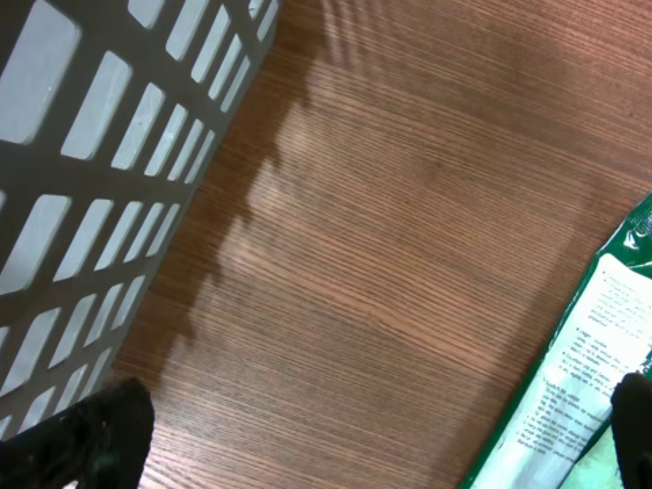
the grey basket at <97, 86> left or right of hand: left
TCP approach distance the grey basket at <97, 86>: 3.7 cm
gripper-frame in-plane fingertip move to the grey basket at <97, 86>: left: 6.6 cm and up: 6.1 cm
